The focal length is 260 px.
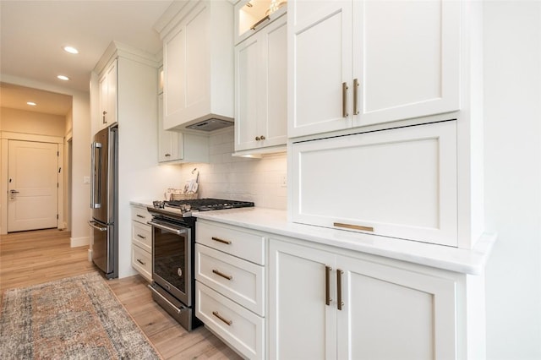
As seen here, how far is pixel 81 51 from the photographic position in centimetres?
326

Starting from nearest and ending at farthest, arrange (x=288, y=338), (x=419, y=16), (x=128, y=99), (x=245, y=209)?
1. (x=419, y=16)
2. (x=288, y=338)
3. (x=245, y=209)
4. (x=128, y=99)

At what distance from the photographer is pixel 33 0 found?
2.33m

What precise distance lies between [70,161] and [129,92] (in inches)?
160

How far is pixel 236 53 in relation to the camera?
7.31ft

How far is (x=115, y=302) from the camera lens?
8.05 ft

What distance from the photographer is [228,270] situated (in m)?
1.66

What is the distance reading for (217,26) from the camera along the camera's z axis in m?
2.16

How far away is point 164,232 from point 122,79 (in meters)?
2.11

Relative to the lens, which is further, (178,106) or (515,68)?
(178,106)

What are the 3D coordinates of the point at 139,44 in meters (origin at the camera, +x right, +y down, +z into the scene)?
(-1.56, -1.62, 3.11)

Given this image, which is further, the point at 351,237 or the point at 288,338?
the point at 288,338

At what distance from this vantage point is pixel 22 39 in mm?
2938

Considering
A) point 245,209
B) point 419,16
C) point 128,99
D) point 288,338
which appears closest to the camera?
point 419,16

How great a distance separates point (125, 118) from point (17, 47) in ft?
4.98

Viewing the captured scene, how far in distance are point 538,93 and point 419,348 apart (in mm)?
1198

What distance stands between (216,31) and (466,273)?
229 cm

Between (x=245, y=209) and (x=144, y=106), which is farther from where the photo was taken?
(x=144, y=106)

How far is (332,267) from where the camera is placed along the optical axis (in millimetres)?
1120

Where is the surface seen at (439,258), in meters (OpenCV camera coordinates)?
(0.54, 0.25, 0.83)

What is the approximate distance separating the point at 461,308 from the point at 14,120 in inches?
319

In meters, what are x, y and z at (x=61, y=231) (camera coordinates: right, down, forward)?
(-4.83, 1.18, 5.99)

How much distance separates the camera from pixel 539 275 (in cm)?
115
